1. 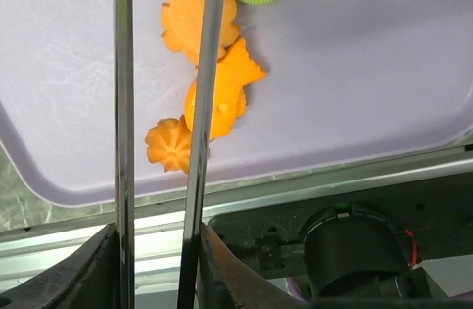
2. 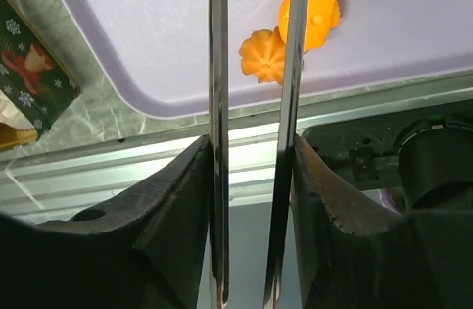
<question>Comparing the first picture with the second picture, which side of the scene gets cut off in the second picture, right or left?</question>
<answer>Right.</answer>
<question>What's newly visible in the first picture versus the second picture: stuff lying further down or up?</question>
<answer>Up.</answer>
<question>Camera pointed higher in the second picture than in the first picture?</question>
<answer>No.</answer>
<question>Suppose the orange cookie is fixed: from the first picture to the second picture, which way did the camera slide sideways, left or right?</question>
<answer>Left.</answer>
